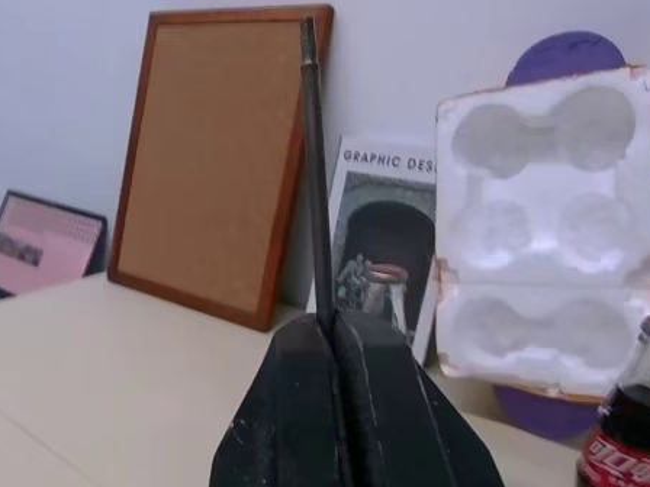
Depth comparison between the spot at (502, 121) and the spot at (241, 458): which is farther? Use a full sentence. Between the spot at (502, 121) and the spot at (241, 458), the more distant from the lens is the spot at (502, 121).
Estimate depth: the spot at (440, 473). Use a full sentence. The depth of the spot at (440, 473) is 2.4 inches.
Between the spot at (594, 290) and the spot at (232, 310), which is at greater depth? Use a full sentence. From the camera's viewpoint, the farther of the spot at (594, 290) and the spot at (232, 310) is the spot at (232, 310).
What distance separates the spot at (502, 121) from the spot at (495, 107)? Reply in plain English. Straight-line distance, the spot at (502, 121) to the spot at (495, 107): 0.5 inches.
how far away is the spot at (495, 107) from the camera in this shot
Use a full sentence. From where the picture was taken, the spot at (495, 107) is about 20.2 inches away.
